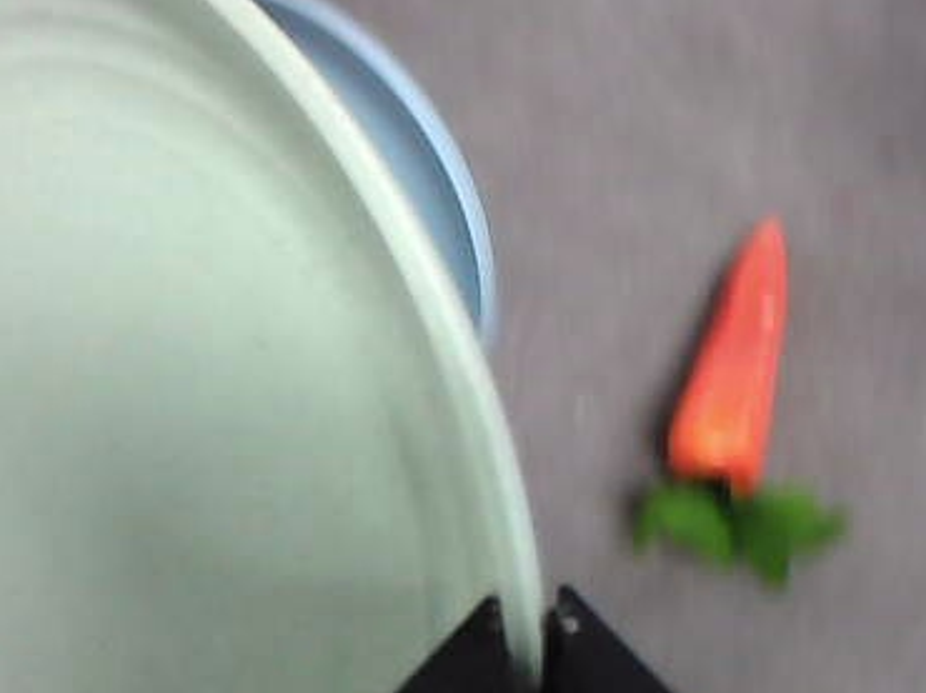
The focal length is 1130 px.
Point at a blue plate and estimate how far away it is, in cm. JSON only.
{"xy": [381, 96], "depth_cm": 38.2}
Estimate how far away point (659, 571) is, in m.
0.472
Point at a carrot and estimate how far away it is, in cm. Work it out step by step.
Pixel: (722, 421)
Edges: (701, 347), (778, 360)
Size in pixels = sqrt((778 - 701)**2 + (360 - 347)**2) = 78 px
Physical size ~ 3.4 cm
Depth = focal length * physical size / size in pixels = 1130 * 3.4 / 78 = 49.3 cm
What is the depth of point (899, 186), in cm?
55.1
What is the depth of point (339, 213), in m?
0.148
